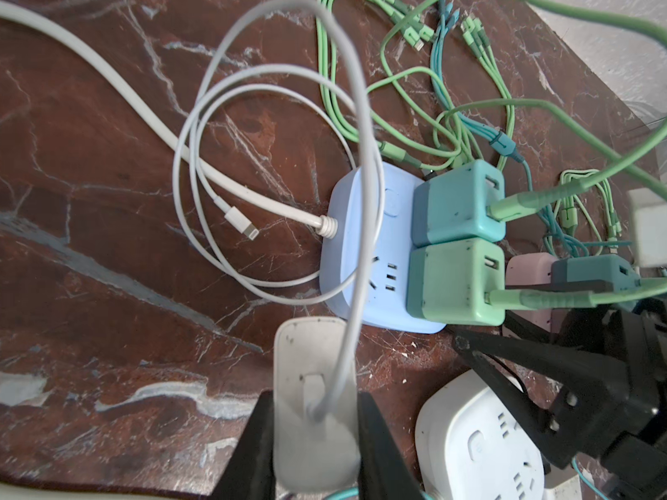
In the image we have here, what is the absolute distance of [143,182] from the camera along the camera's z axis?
14.2 cm

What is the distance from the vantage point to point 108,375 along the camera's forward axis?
125mm

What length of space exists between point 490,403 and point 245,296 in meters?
0.19

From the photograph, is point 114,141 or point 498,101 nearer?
point 114,141

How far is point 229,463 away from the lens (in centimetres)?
6.4

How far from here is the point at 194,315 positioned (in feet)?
0.48

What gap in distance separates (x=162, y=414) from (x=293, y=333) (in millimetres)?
95

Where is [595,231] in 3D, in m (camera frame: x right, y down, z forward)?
(0.361, -0.024, 0.406)

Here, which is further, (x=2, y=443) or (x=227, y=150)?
(x=227, y=150)

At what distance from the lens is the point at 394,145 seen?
9.40 inches

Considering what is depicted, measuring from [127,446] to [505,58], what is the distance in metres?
0.49

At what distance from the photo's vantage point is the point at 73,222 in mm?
125

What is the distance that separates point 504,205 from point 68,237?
209 mm

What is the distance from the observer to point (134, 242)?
136mm

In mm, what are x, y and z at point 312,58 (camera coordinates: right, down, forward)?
(-16, -133, 208)

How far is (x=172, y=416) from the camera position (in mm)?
135

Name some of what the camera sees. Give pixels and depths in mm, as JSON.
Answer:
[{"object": "white charger", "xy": [310, 359], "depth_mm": 90}]

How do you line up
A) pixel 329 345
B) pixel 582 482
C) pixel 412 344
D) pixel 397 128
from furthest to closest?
1. pixel 582 482
2. pixel 397 128
3. pixel 412 344
4. pixel 329 345
